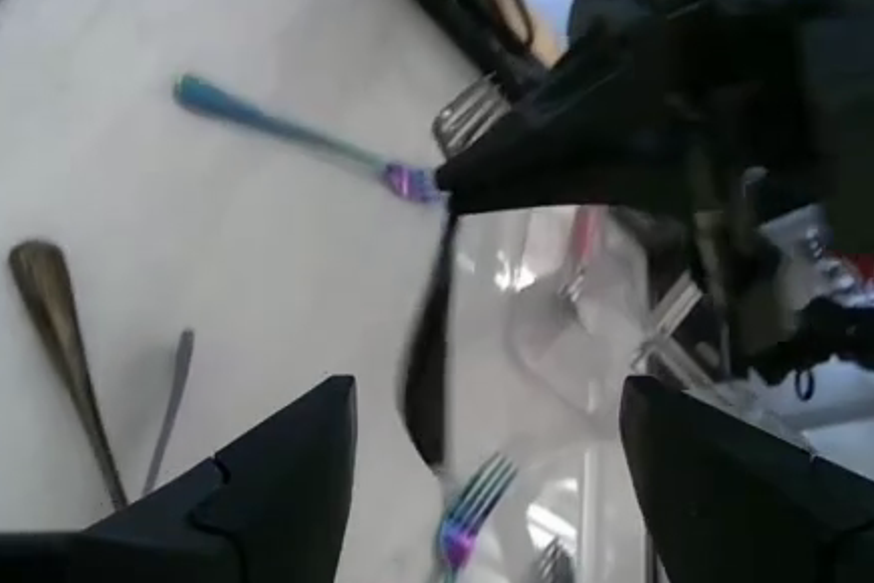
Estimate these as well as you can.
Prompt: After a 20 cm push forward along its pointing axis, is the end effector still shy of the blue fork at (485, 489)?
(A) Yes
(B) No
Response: (A)

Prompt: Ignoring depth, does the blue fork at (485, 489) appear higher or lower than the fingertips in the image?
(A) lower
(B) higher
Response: (A)

